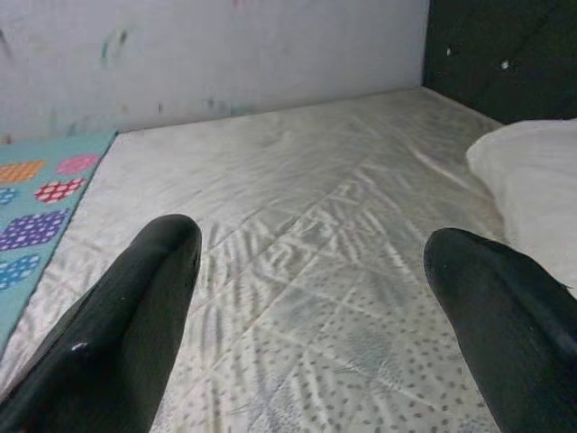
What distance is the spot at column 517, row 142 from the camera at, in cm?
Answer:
around 75.7 cm
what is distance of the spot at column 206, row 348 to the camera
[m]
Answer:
around 0.513 m
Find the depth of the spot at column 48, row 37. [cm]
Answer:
around 108.2 cm
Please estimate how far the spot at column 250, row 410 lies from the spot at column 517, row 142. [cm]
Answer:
around 71.7 cm
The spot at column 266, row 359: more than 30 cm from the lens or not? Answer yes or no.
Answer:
yes
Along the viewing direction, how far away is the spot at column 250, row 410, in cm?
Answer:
around 43.7 cm
